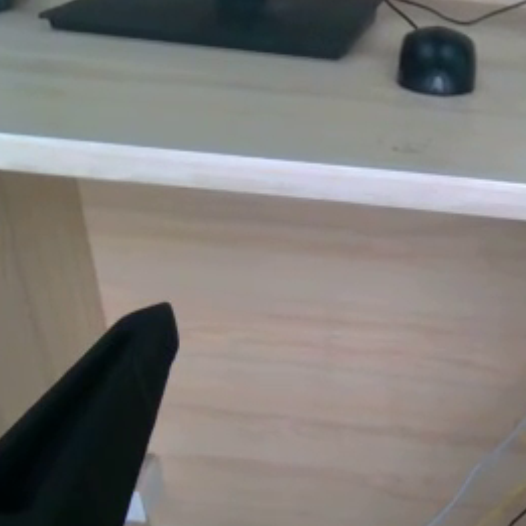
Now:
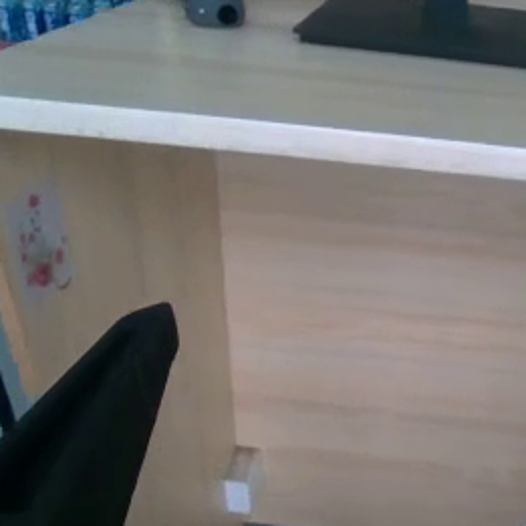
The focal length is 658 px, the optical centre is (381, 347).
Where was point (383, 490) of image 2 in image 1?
[287, 496]
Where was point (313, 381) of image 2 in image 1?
[200, 386]
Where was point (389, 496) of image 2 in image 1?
[294, 503]
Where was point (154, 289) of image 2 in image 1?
out of view
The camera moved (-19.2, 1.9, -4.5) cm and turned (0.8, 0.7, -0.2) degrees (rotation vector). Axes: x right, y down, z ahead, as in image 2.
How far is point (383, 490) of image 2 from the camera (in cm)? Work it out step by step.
Match in image 1: (287, 496)
Lens distortion: small
Without the rotation = (287, 496) rotated by (-0.8, -0.7, 0.2) degrees = (278, 506)
Shift in x = 278 - 383 = -105 px
Pixels from centre = 278 - 381 = -103 px
Depth = (focal length * move right - pixels from centre * move ahead) / shift = (658 * (-19.2) - (-103) * (-4.5)) / (-105) = (-12633.6 - 463.5) / (-105) = -13097.1 / (-105) = 124.7 cm
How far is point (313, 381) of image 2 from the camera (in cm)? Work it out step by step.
Match in image 1: (200, 386)
Lens distortion: small
Without the rotation = (200, 386) rotated by (-0.8, -0.7, 0.2) degrees = (191, 395)
Shift in x = 191 - 313 = -122 px
Pixels from centre = 191 - 381 = -190 px
Depth = (focal length * move right - pixels from centre * move ahead) / shift = (658 * (-19.2) - (-190) * (-4.5)) / (-122) = (-12633.6 - 855) / (-122) = -13488.6 / (-122) = 110.6 cm
